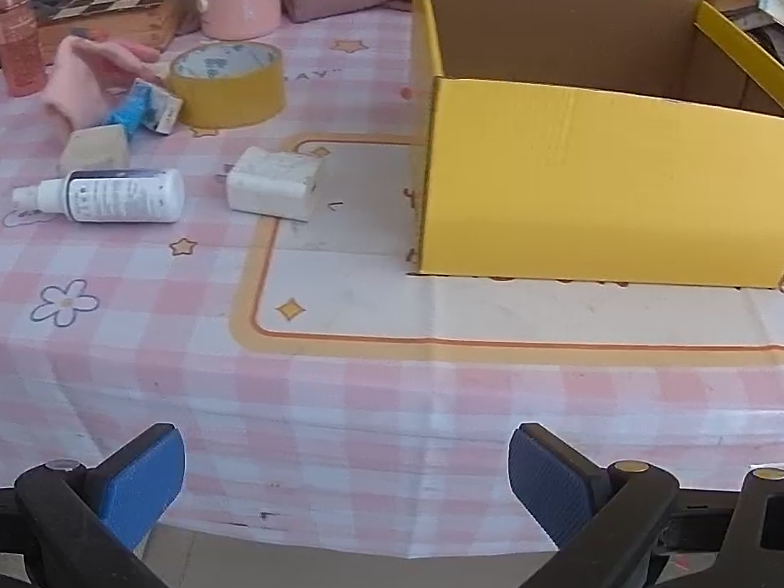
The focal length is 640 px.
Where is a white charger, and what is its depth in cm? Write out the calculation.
Pixel: (275, 183)
Opposite edges: (266, 216), (276, 152)
Apparent size = √((276 − 266)² + (216 − 152)²) = 65 px
True size ≈ 4.1 cm
Distance from the camera = focal length × true size / apparent size = 640 × 4.1 / 65 = 40.4 cm
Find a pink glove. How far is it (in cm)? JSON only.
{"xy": [84, 80], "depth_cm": 44.2}
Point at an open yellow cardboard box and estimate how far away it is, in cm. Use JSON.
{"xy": [610, 182], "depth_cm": 29.6}
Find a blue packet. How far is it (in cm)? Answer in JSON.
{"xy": [143, 109], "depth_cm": 45.3}
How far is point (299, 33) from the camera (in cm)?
61.9
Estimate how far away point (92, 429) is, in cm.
34.9
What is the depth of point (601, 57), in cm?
45.5
